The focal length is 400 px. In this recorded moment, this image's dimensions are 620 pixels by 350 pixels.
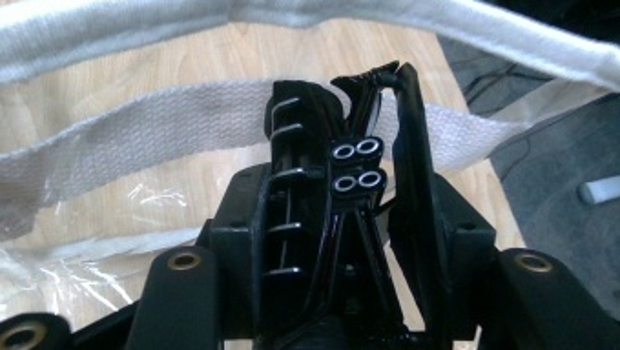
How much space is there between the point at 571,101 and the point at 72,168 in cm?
14.2

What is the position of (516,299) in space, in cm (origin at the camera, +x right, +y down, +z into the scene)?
(3.3, 2.0, 6.4)

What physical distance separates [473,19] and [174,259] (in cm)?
9.0

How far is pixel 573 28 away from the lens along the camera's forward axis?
1422 mm

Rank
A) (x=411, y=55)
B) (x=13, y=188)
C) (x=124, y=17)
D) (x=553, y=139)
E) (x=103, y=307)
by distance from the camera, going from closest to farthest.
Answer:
(x=124, y=17)
(x=13, y=188)
(x=103, y=307)
(x=411, y=55)
(x=553, y=139)

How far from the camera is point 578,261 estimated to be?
1177 millimetres

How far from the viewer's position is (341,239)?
8.5cm

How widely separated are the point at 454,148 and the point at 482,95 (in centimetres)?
127.2

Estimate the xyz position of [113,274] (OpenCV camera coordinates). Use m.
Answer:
(-0.117, 0.059, 0.230)

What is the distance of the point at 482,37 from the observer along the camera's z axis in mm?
102

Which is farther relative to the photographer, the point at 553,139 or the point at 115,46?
the point at 553,139

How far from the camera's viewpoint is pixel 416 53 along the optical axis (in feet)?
1.245

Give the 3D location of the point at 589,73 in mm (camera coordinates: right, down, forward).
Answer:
(73, -26, 106)

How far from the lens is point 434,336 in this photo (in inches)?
3.11

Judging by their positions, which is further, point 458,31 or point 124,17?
point 458,31

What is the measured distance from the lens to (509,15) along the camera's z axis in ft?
0.331

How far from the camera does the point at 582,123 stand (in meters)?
1.403

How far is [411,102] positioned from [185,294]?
5.9cm

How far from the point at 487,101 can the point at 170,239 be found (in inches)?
49.52

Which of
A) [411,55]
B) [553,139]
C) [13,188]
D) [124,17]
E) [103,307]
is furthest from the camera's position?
[553,139]

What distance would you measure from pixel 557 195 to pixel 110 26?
4.651ft

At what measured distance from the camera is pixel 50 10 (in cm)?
6.2

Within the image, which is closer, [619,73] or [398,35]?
[619,73]
